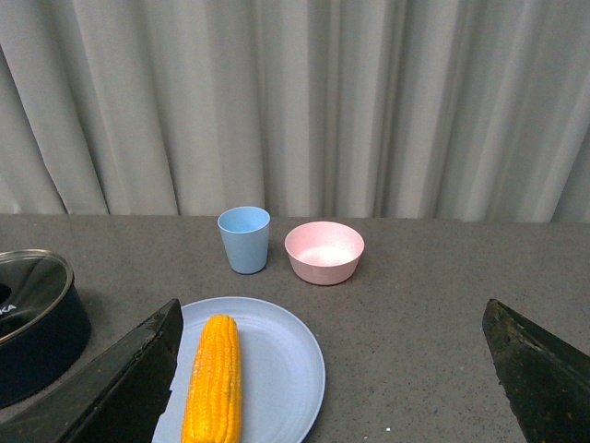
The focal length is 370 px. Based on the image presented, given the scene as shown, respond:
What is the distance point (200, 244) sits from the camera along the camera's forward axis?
63.9 cm

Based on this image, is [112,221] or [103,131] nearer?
[103,131]

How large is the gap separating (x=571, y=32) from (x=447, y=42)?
184mm

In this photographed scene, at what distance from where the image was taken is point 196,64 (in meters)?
0.581

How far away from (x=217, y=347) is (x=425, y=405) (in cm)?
22.3

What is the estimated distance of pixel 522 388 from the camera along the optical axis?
8.4 cm

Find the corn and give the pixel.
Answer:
(212,379)

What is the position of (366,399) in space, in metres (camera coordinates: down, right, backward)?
(0.181, 0.074, -0.382)

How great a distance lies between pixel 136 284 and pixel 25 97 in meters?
0.367

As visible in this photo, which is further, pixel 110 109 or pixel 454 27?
pixel 110 109

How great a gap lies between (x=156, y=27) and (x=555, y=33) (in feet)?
2.017

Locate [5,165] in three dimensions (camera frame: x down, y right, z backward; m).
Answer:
(-0.113, -0.546, -0.685)

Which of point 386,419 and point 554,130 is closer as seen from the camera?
point 386,419

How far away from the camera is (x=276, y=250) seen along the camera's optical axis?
24.44 inches

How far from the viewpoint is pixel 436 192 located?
708 mm

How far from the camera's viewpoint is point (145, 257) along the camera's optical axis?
607mm

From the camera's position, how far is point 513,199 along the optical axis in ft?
2.311

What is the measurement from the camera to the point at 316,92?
0.608 meters
